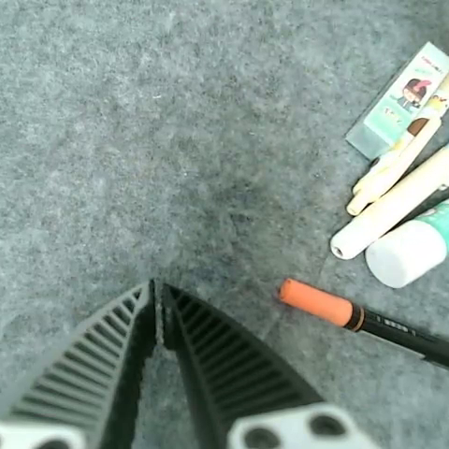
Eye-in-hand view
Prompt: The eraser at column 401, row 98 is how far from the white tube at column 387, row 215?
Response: Straight line: 55mm.

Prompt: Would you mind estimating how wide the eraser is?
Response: Probably around 16mm.

